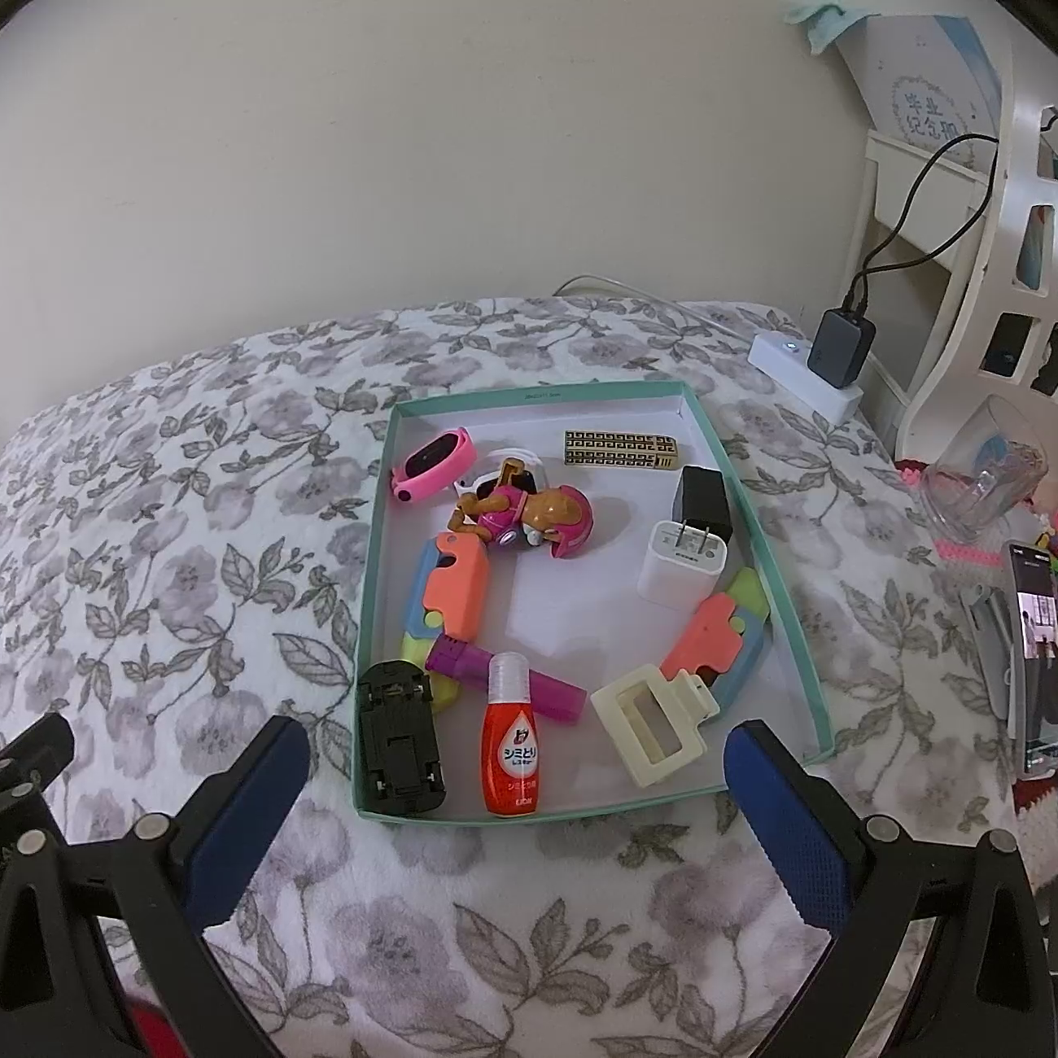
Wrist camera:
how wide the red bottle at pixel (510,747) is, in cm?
2.4 cm
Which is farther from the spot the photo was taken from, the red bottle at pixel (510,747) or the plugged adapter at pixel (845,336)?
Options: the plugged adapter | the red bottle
the plugged adapter
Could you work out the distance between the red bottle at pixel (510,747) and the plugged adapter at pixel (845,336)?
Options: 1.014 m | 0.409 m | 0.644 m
0.409 m
